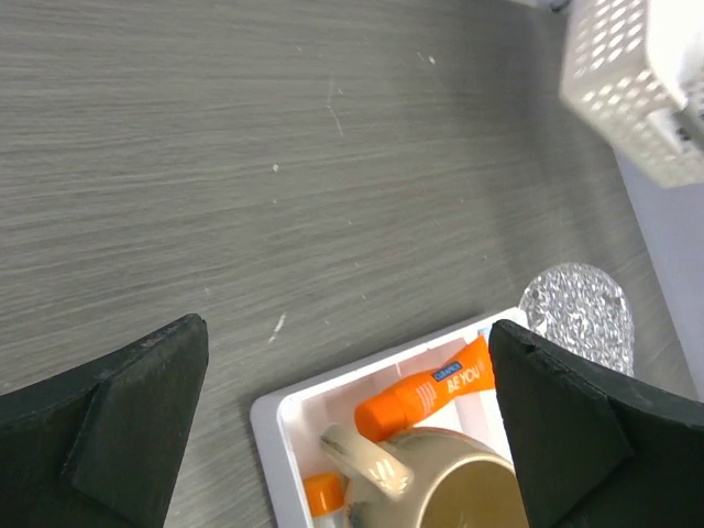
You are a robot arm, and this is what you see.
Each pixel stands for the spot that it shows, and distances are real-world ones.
1. how far between the point at <171, 26> and the point at <239, 427>
Roughly 0.284 m
2. distance from camera to the point at <171, 26>?
Roughly 0.341 m
3. In this picture, how far from the camera is the point at <187, 328>?
Roughly 0.131 m
